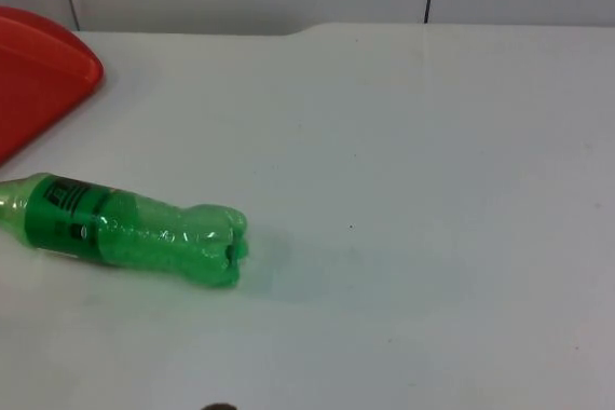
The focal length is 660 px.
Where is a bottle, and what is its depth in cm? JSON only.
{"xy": [57, 214], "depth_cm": 47.3}
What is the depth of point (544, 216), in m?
0.53
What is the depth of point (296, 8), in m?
0.72
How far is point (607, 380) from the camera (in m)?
0.43
